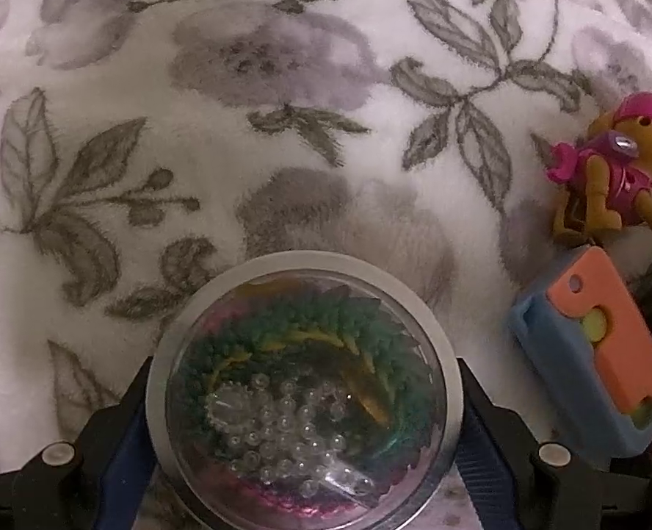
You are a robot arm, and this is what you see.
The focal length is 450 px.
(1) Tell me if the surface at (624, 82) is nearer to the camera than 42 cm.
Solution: yep
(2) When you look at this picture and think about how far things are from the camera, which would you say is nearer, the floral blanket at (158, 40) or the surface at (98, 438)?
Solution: surface at (98, 438)
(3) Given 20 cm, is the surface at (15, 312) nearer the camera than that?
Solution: yep
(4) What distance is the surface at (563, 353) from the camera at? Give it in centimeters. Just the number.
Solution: 11.8
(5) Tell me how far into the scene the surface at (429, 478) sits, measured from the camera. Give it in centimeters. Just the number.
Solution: 9.4
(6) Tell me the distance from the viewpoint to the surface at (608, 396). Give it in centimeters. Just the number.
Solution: 11.4
